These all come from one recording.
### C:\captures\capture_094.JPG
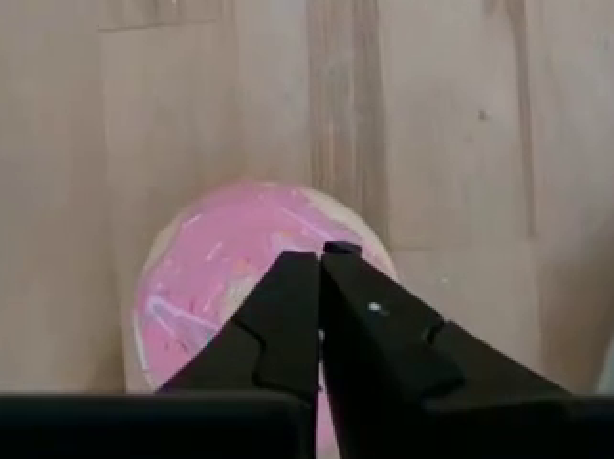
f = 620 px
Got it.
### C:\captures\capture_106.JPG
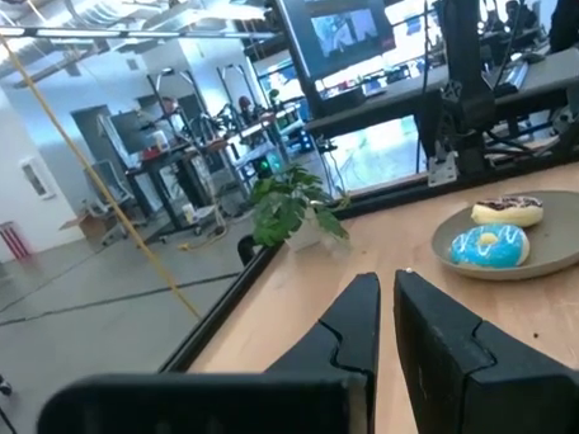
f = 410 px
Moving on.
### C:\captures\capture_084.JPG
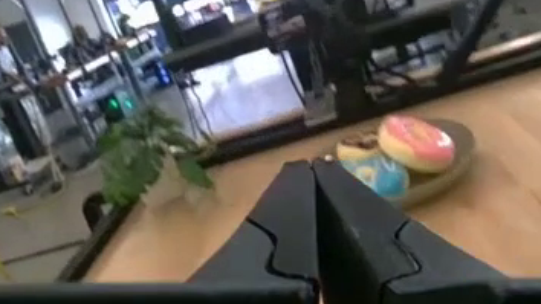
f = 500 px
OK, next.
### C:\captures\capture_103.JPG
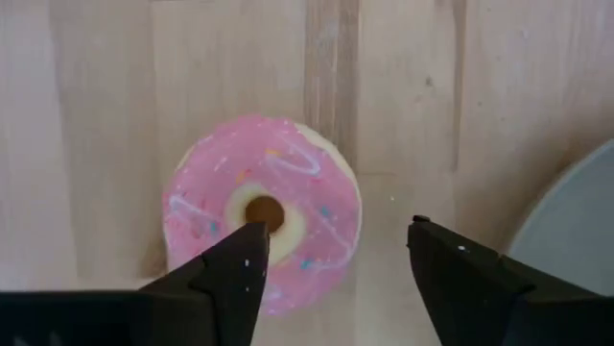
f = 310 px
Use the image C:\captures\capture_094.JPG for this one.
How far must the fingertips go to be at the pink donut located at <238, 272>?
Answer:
3.7 inches
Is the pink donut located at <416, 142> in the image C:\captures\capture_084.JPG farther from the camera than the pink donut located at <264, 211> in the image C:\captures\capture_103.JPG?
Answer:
yes
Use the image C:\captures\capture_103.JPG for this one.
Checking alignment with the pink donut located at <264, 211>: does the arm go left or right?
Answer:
left
